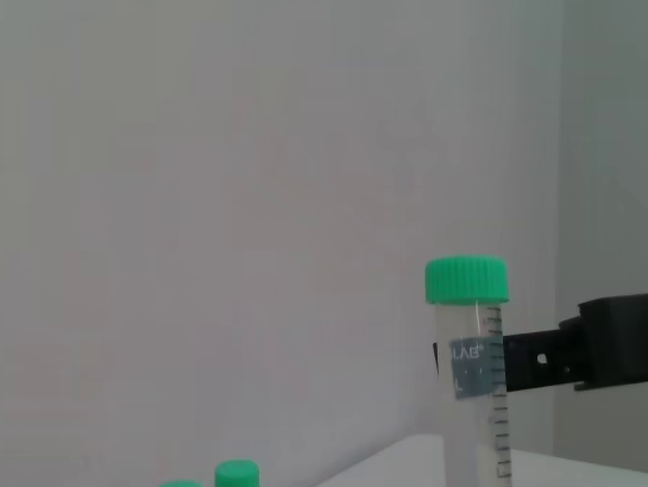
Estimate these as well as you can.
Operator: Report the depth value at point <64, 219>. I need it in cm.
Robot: 42.3 cm
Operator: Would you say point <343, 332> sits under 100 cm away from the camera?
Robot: Yep
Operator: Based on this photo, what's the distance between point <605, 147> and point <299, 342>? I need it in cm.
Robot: 59.8 cm
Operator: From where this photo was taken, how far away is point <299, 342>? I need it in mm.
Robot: 600 mm
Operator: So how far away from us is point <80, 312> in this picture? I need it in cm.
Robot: 43.2 cm
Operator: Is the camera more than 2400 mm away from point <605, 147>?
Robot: Nope
